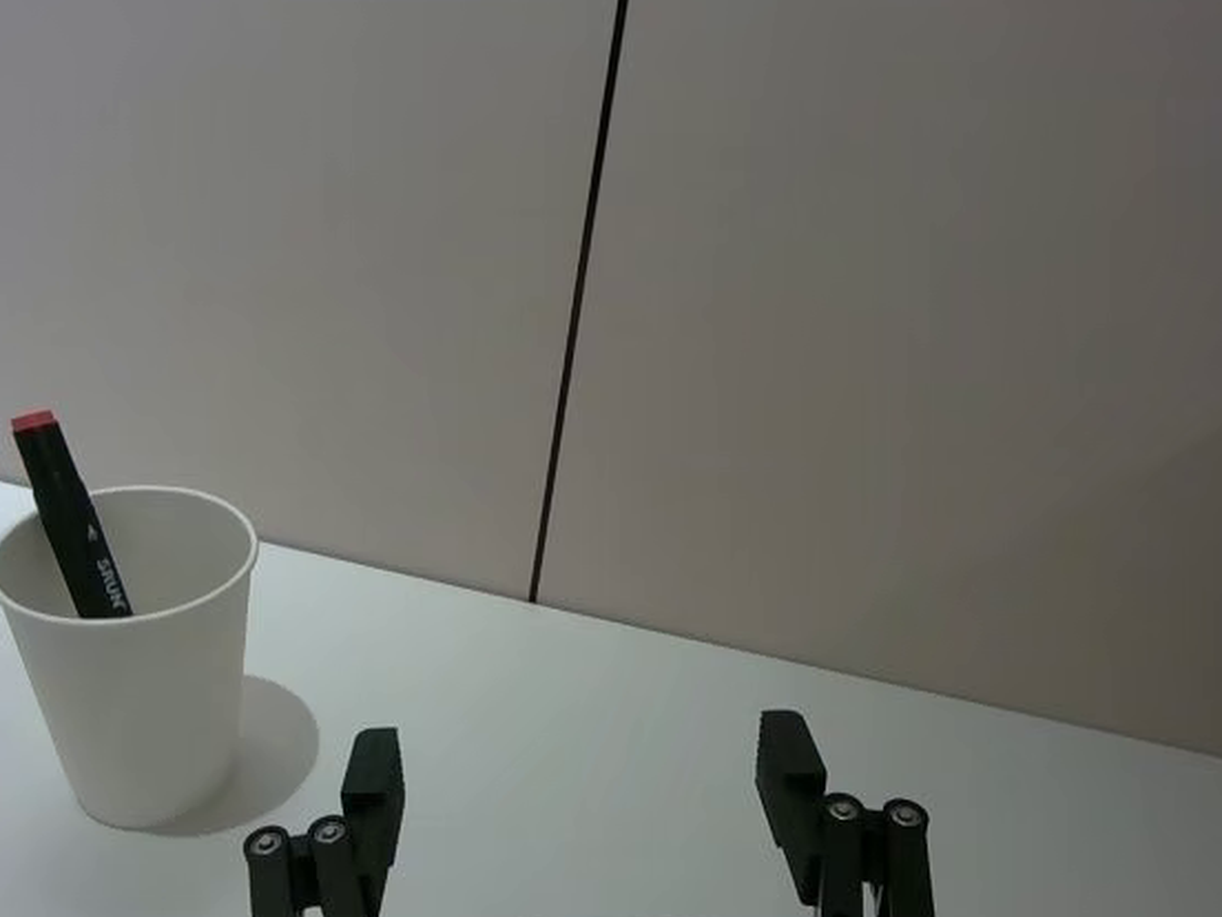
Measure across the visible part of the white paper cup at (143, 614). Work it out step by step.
Real span ≈ 12.9 cm
Opposite edges: (93, 495), (216, 787)
Apparent span = √((216 - 93)² + (787 - 495)²) = 317 px
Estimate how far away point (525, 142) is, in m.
0.391
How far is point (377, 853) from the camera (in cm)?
15.3
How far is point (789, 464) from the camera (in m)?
0.435
